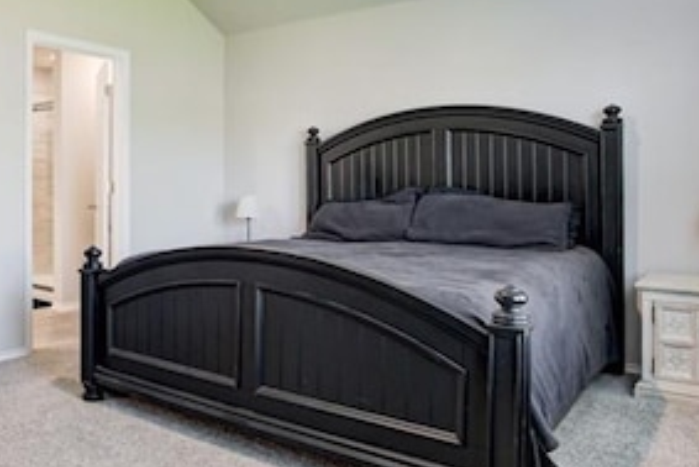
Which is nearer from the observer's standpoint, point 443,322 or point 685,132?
point 443,322

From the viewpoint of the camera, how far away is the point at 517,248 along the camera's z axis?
4.17 metres

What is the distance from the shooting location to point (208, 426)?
3158 millimetres

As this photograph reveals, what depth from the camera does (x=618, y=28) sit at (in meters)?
4.43

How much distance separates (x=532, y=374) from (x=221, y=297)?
125 centimetres

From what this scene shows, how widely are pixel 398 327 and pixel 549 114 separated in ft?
8.32

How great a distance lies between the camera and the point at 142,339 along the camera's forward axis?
3244mm

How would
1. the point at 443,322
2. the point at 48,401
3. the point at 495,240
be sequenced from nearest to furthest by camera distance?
1. the point at 443,322
2. the point at 48,401
3. the point at 495,240

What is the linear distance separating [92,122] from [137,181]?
1.63m

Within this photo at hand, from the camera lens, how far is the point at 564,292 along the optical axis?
328 cm

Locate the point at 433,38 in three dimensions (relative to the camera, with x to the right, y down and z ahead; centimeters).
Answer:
(54, -136, 493)

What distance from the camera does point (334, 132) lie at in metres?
5.37

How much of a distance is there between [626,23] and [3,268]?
399 centimetres

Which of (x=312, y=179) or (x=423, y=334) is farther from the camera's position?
(x=312, y=179)

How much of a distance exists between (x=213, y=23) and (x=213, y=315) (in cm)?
340

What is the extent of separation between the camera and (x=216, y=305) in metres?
3.00

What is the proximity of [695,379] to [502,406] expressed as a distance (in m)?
1.99

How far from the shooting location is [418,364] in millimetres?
2531

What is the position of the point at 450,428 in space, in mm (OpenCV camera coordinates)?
(301, 632, 2465)

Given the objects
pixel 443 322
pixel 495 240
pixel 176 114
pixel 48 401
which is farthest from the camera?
pixel 176 114

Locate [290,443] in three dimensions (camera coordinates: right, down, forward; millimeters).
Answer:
(-257, 822, 2819)

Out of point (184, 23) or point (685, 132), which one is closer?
point (685, 132)

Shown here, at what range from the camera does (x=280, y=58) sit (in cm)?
554
